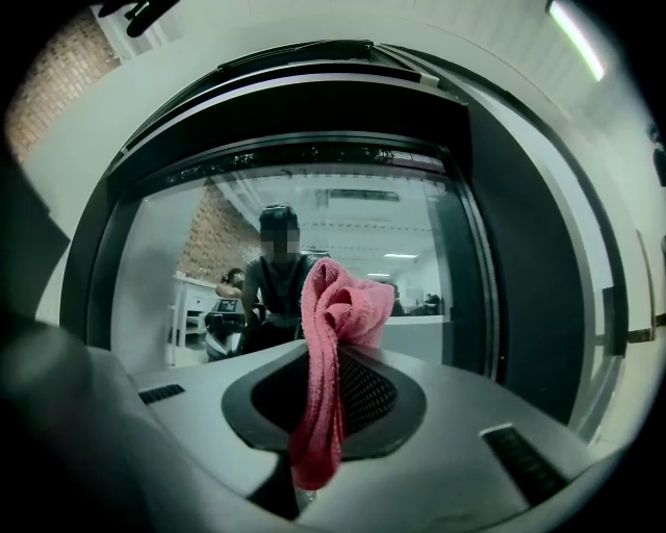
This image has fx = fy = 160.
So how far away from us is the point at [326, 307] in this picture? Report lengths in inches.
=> Depth: 4.1 inches.
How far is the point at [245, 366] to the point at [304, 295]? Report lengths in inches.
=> It's about 2.2 inches.
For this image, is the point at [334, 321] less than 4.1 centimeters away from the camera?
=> No.
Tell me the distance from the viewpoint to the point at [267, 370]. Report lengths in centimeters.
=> About 6.2 centimeters.
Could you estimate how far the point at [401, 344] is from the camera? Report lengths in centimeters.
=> 74.4 centimeters.
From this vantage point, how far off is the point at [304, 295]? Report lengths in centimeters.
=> About 10.6 centimeters.
